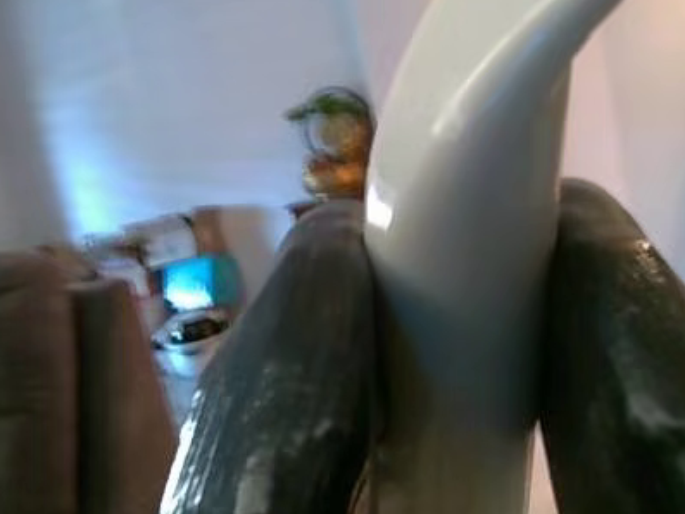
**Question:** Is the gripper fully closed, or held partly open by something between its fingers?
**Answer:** Partly open, around an object

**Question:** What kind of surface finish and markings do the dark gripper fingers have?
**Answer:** Shiny, with fine ridges

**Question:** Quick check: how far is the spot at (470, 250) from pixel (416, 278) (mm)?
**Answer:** 6

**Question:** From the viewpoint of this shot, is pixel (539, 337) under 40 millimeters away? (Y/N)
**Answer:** N

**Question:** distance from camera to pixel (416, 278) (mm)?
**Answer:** 72

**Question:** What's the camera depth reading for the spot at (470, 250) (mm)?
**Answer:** 69

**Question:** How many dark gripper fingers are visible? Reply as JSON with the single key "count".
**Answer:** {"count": 2}

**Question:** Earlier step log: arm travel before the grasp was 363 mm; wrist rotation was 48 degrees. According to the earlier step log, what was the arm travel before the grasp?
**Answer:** The arm travel before the grasp was 363 mm.

